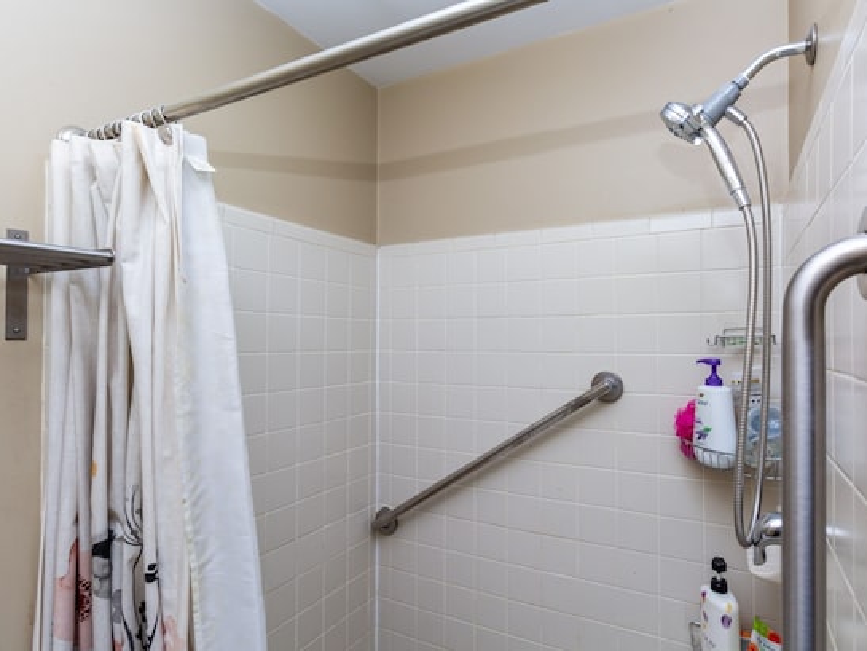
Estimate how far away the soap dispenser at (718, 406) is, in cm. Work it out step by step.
Edge pixels: (716, 358), (715, 468)
Real span ≈ 23.8 cm
Span in the image = sqrt((716 - 715)^2 + (468 - 358)^2) = 110 px
Focal length ≈ 460 px
Distance = focal length * real span / span in the image = 460 * 23.8 / 110 = 99.5 cm
